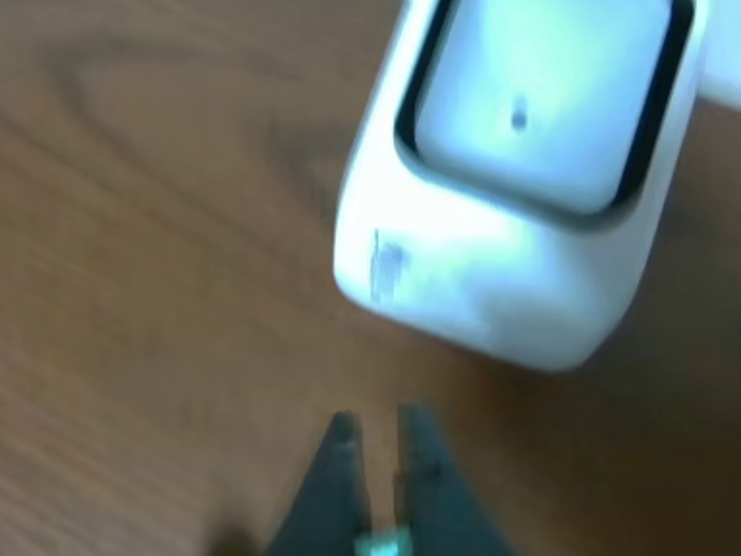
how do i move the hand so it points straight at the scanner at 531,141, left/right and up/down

Right 0.047 m and up 0.022 m.

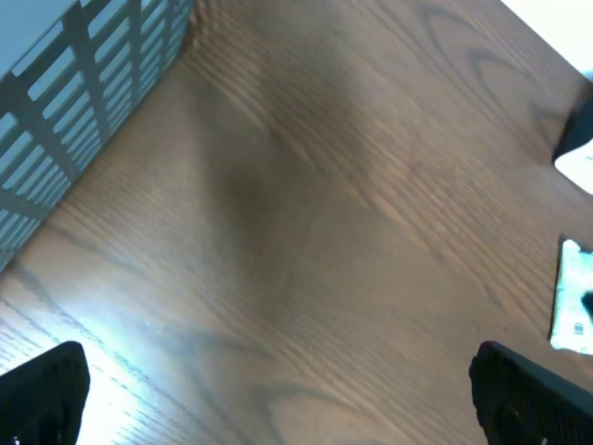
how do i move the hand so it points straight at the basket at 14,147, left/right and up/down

Left 0.121 m and up 0.022 m.

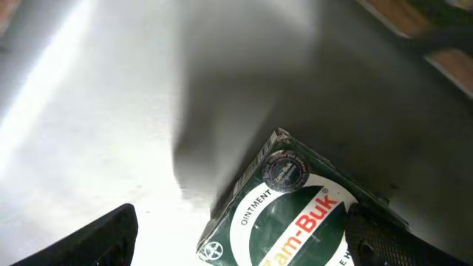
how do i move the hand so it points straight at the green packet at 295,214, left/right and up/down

Right 0.023 m and up 0.004 m.

